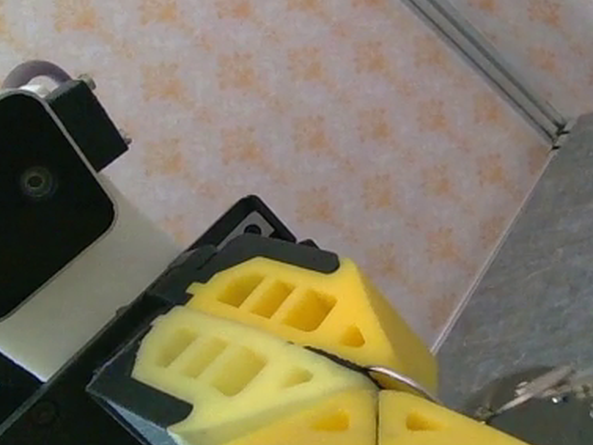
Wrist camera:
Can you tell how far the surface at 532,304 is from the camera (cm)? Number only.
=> 65
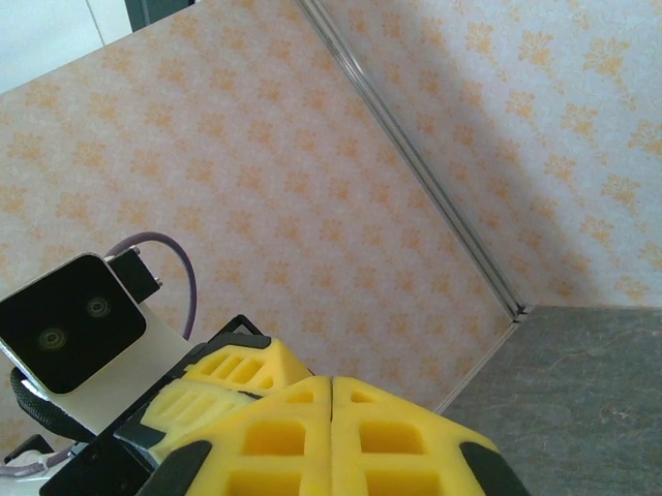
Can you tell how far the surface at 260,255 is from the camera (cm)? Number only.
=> 79
